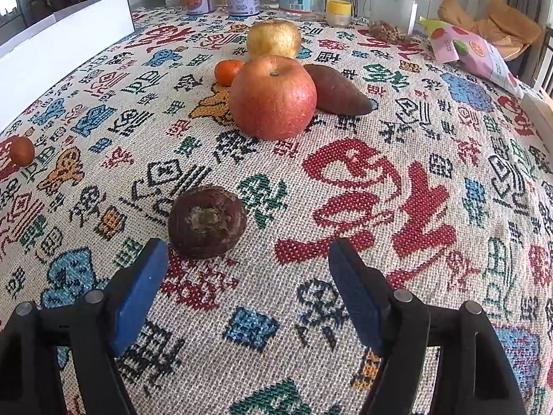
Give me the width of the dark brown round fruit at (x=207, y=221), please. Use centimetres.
Approximately 4.2 cm.

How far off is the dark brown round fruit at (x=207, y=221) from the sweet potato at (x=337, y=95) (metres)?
Approximately 0.146 m.

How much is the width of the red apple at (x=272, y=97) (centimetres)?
Approximately 6.5 cm.

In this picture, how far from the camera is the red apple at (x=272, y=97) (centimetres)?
Approximately 17.6 cm.

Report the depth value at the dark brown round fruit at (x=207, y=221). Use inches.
Approximately 5.4 in.

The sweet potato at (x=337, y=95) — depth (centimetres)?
Approximately 20.4 cm.

